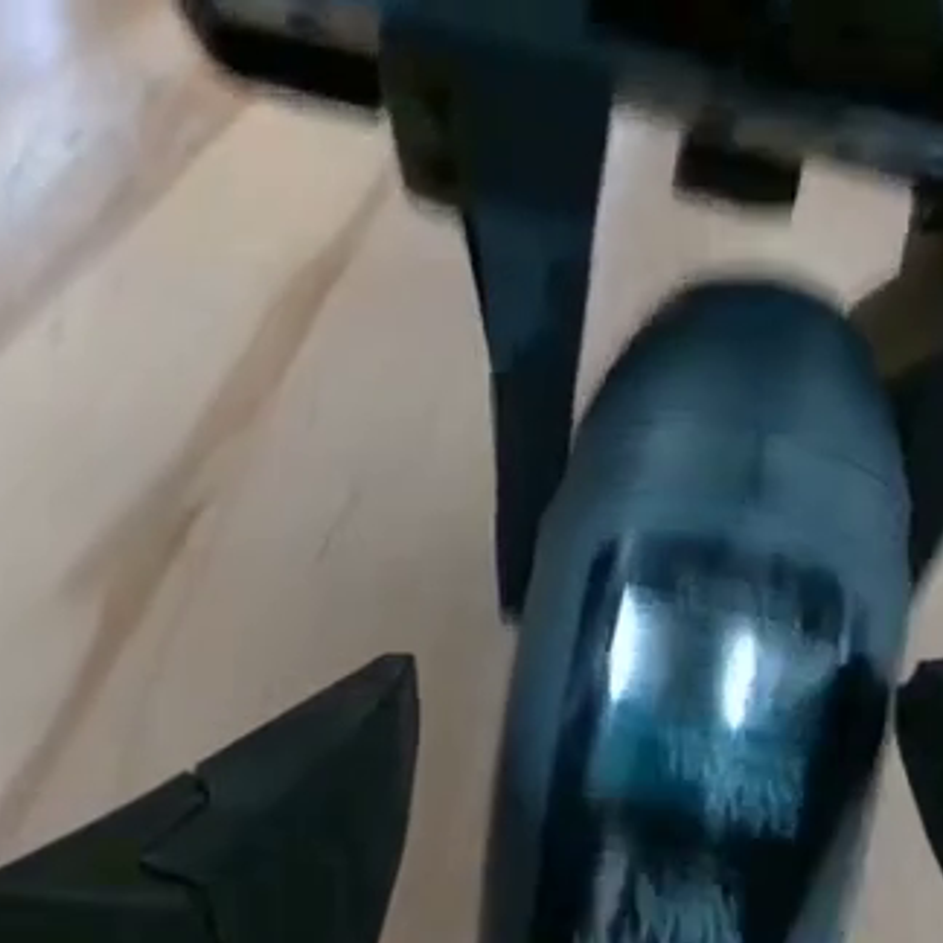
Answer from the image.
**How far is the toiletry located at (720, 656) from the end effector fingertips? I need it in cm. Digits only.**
1.0

